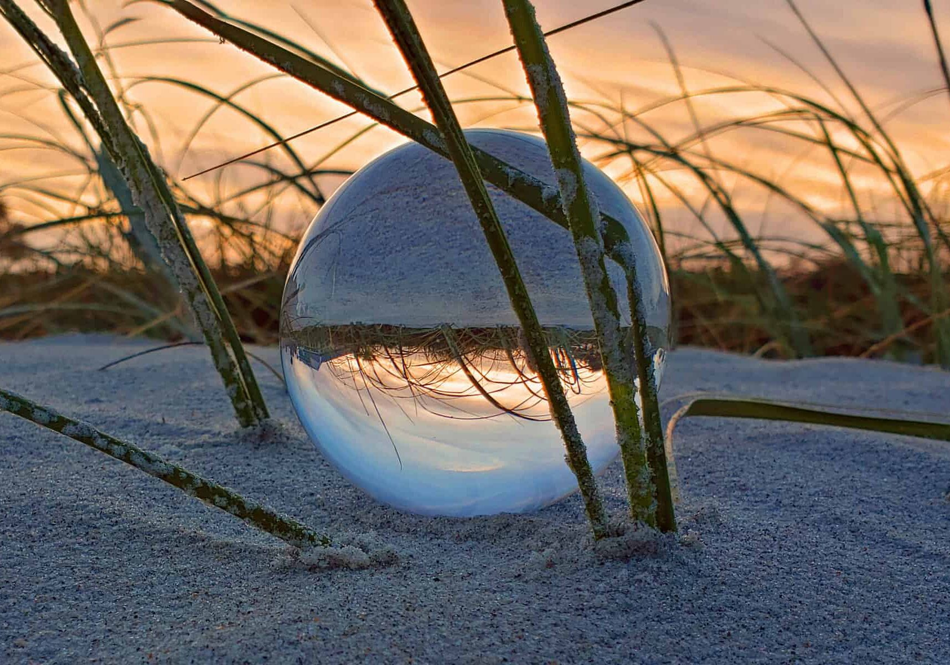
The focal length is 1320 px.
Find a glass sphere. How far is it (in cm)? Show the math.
Pixel: (451, 335)
Edges: (431, 152), (468, 515)
Size in pixels = sqrt((468 - 431)**2 + (515 - 152)**2) = 365 px
Physical size ~ 7.5 cm
Distance from the camera = focal length * physical size / size in pixels = 1320 * 7.5 / 365 = 27.1 cm
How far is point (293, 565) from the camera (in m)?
0.26
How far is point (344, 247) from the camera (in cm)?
27.8
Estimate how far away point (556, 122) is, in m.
0.23
